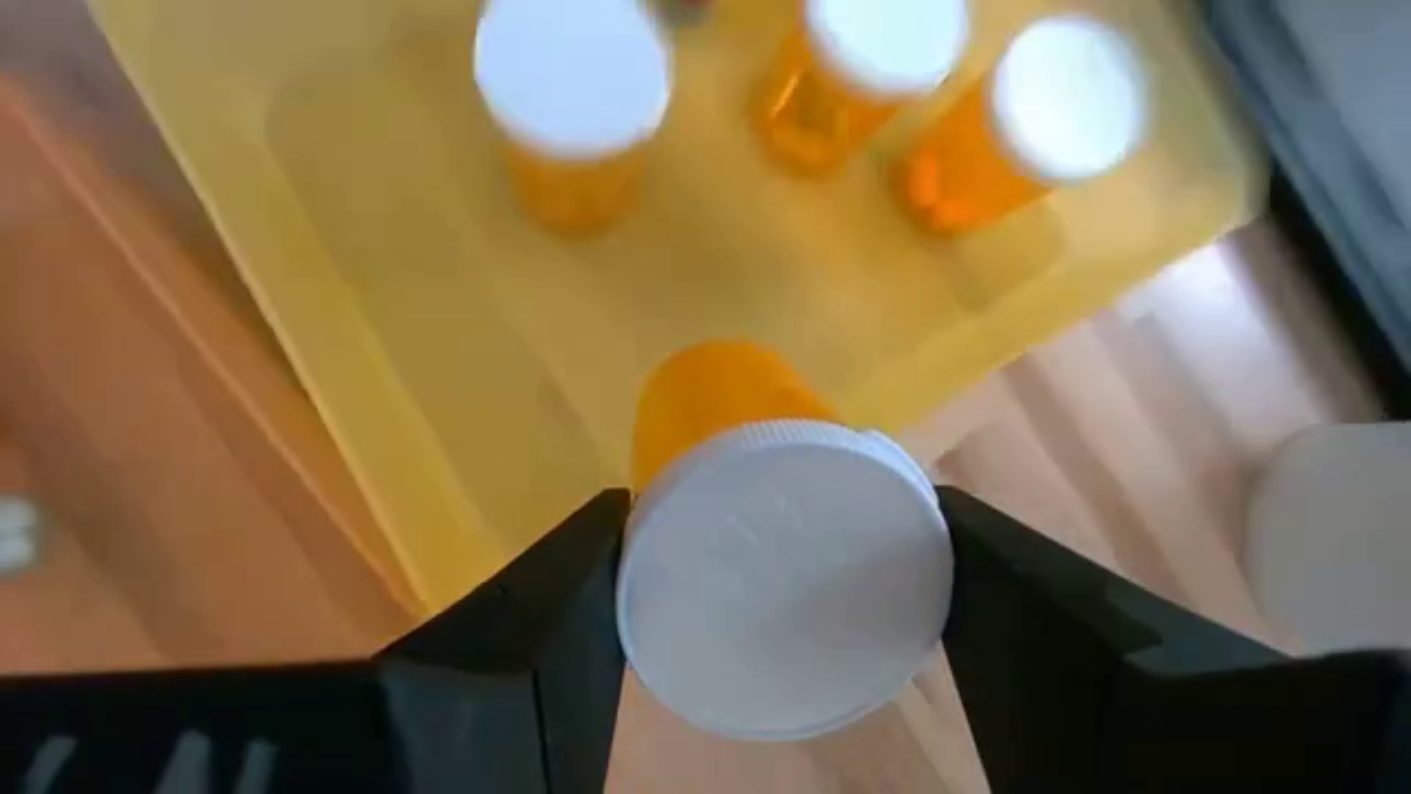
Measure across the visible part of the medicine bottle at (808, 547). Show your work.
Real span ≈ 4.1 cm
Endpoints: (627, 527), (951, 563)
Span in pixels = √((951 − 627)² + (563 − 527)²) = 326 px
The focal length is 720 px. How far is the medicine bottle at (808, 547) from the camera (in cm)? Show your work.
Distance from the camera = focal length × real span / span in pixels = 720 × 4.1 / 326 = 9.1 cm
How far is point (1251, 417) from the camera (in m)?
0.277
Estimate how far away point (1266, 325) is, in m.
0.282
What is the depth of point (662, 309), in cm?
23.2
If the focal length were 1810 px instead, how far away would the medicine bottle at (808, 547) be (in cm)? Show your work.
Distance from the camera = focal length × real span / span in pixels = 1810 × 4.1 / 326 = 22.8 cm
